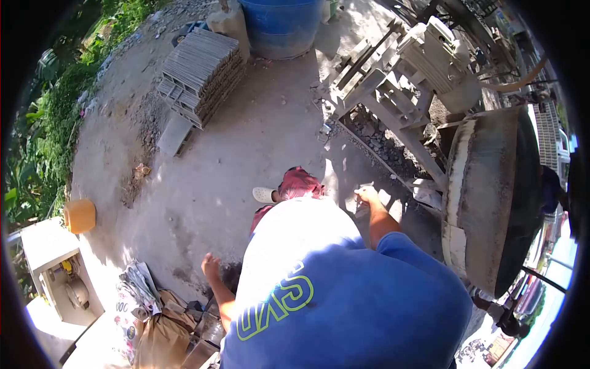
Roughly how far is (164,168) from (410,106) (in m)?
1.657

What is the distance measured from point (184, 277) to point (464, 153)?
2248mm

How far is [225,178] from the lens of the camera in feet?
4.212

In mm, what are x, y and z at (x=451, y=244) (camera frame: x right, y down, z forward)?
(947, 297, 810)

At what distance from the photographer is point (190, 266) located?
1.348 meters

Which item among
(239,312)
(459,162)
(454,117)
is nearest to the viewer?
(239,312)

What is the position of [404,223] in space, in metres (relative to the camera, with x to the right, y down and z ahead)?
(0.975, 0.251, 1.448)

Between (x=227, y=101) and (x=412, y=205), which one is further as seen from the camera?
(x=412, y=205)

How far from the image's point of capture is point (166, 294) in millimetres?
1196

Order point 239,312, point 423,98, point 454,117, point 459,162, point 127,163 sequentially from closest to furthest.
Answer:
1. point 239,312
2. point 423,98
3. point 459,162
4. point 454,117
5. point 127,163

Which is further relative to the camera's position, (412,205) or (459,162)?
(412,205)

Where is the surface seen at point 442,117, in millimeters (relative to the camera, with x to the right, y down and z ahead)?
(1301, -679, 1163)

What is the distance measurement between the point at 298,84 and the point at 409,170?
1.093 m

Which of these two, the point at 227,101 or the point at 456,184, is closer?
the point at 456,184

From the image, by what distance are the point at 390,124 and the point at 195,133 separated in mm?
1282

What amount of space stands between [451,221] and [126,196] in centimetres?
260.2

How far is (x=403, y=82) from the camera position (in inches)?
51.15

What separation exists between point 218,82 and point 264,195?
31.63 inches

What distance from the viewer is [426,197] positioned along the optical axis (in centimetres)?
108.1

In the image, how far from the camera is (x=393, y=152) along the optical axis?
133.2 centimetres

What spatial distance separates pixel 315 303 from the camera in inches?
6.83

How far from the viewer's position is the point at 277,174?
1311 mm

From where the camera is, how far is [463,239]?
70.2cm
